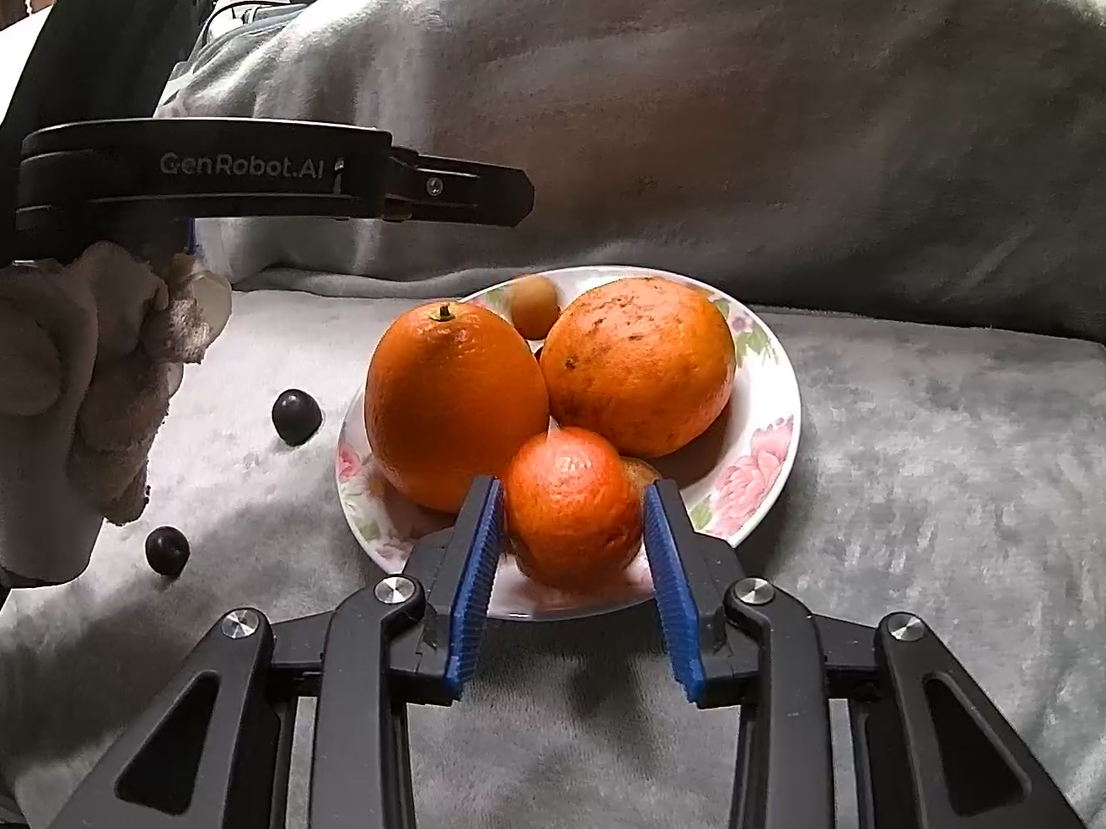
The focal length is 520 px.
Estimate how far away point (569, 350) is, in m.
0.175
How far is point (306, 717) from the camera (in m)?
0.129
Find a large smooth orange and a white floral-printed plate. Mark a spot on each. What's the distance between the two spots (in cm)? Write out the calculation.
Large smooth orange: pixel (454, 393), depth ≈ 14.8 cm
White floral-printed plate: pixel (731, 473), depth ≈ 16.4 cm
Difference in the image plane ≈ 9.2 cm
Depth difference = 16.4 - 14.8 = 1.6 cm
Distance = √(difference in the image plane² + depth difference²) = √(9.2² + 1.6²) = 9.3 cm
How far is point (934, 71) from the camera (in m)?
0.156
